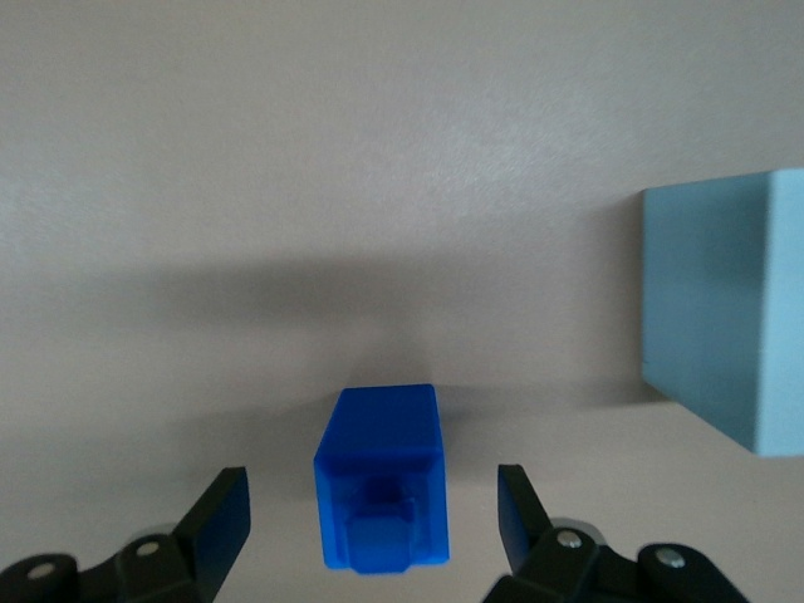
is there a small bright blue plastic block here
yes
